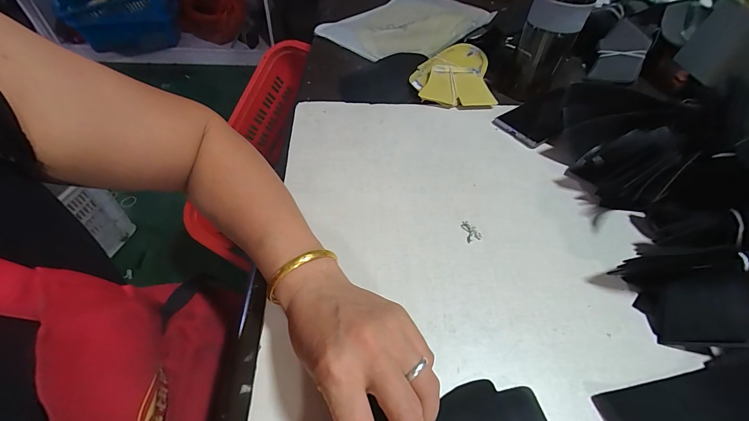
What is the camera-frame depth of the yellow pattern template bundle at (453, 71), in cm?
53.2
